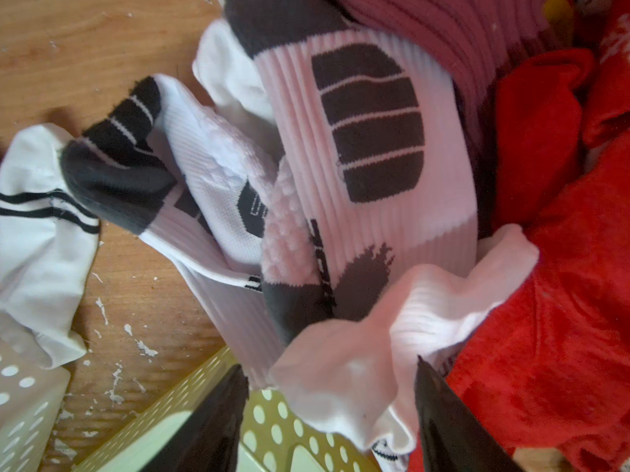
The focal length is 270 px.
Question: Going to the sock at (48, 229) and then back again, does the gripper move rightward first, in the camera's view?
Answer: no

Question: Is the strip of image to the left of the white basket at (21, 390) wider than the strip to its right?
Answer: no

